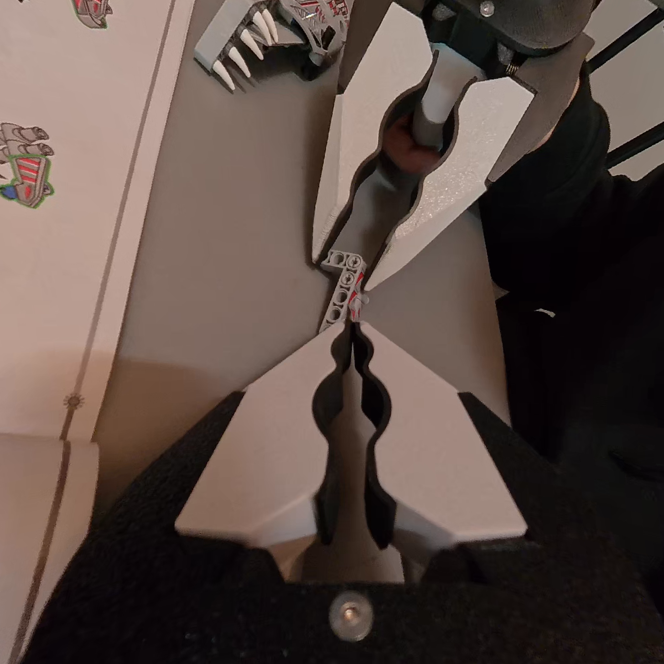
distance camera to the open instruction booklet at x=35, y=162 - 110 mm.
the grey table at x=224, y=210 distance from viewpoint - 149 mm.
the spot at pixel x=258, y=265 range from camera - 151 mm.
